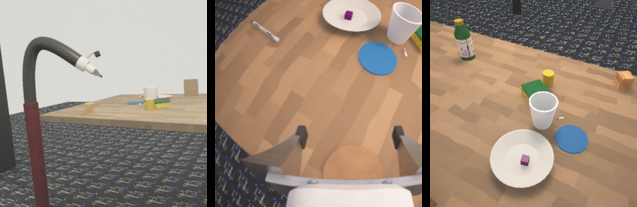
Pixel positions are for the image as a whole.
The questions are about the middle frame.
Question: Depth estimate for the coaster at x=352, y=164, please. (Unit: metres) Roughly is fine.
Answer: 0.23 metres.

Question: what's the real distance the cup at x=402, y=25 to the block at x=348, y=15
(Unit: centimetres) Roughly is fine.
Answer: 13 centimetres.

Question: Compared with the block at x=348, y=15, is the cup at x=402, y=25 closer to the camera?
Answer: Yes.

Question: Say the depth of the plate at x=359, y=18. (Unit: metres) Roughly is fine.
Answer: 0.32 metres.

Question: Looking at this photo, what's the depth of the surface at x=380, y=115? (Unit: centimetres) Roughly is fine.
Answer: 25 centimetres.

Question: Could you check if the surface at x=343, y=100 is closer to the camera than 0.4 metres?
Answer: Yes.

